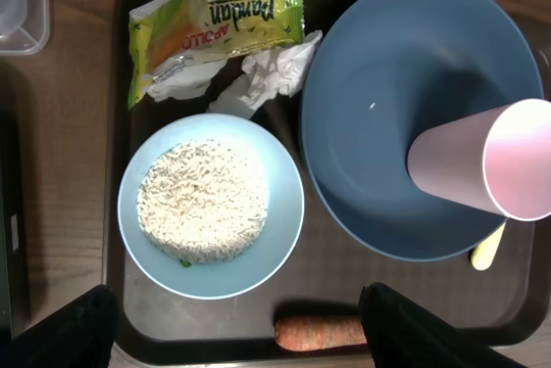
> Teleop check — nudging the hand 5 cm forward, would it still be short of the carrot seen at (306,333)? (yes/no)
Yes.
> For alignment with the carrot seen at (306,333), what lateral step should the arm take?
0.055 m to the right.
